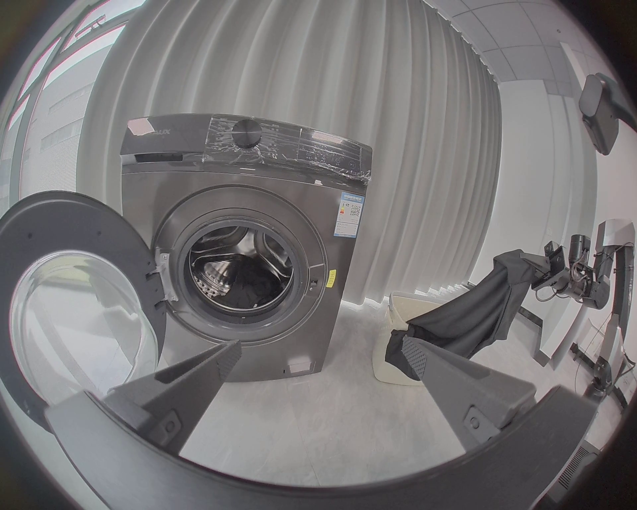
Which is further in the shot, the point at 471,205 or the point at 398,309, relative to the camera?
the point at 471,205

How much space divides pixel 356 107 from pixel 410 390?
138.8 centimetres

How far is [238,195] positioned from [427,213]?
1233mm

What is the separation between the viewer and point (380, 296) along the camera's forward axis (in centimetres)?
121.1

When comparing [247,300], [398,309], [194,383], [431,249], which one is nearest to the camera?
[194,383]

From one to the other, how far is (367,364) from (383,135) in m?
1.207

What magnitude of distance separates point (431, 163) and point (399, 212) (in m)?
0.434

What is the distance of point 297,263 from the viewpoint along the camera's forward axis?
0.427 meters

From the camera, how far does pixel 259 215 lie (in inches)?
14.33

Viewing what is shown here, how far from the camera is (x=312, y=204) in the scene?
382 mm

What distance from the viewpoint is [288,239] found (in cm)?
40.2

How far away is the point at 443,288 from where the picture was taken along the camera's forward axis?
1.590 metres

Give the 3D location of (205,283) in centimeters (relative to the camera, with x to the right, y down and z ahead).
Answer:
(-44.6, 11.4, 60.9)

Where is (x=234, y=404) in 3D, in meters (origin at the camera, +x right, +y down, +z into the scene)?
(-0.296, 0.528, 0.450)

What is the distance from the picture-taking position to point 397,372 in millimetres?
586

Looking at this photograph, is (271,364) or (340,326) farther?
(340,326)

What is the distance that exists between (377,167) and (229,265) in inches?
35.94

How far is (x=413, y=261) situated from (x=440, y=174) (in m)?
0.691

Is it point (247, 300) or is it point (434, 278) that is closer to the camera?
point (247, 300)

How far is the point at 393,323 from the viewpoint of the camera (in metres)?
0.587

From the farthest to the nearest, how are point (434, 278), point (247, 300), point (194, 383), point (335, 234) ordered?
point (434, 278)
point (247, 300)
point (335, 234)
point (194, 383)

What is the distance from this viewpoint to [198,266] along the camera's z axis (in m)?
0.624

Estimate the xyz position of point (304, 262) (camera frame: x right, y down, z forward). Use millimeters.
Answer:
(-35, 20, 439)
